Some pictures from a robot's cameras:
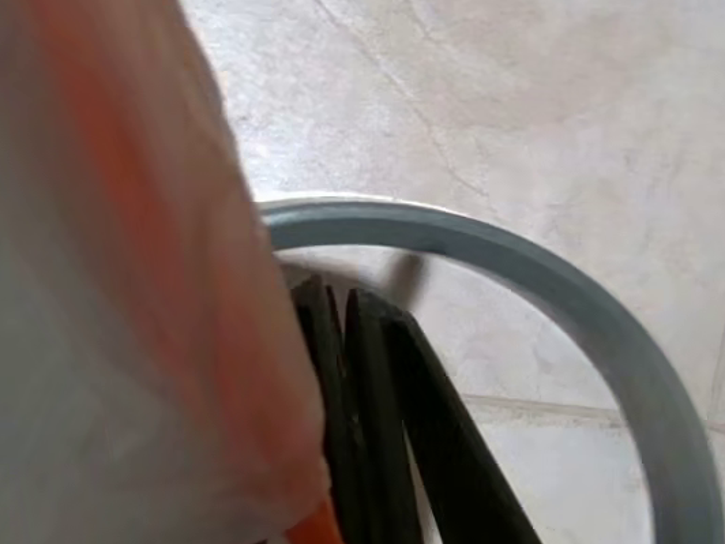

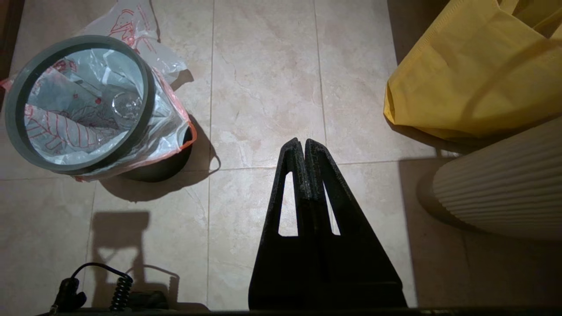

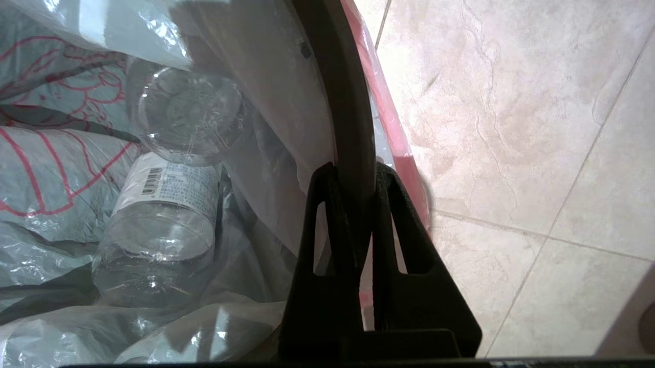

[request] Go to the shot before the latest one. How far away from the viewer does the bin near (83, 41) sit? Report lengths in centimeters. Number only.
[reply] 51.8
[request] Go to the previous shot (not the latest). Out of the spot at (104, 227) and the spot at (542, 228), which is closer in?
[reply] spot at (542, 228)
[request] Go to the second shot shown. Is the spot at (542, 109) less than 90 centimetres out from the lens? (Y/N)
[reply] Y.
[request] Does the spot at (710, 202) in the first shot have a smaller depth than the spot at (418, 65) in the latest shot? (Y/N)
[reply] Y.
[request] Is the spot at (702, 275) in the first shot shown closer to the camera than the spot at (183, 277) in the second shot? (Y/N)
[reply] Y.
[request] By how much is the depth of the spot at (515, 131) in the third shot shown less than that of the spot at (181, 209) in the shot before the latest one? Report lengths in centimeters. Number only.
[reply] 31.4
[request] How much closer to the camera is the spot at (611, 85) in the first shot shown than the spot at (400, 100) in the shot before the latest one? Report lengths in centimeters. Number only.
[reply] 38.3
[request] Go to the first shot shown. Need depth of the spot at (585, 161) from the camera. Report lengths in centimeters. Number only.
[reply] 27.8
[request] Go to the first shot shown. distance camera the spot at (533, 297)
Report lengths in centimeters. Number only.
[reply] 28.0
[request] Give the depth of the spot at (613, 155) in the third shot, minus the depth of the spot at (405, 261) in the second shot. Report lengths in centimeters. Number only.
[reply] -24.4
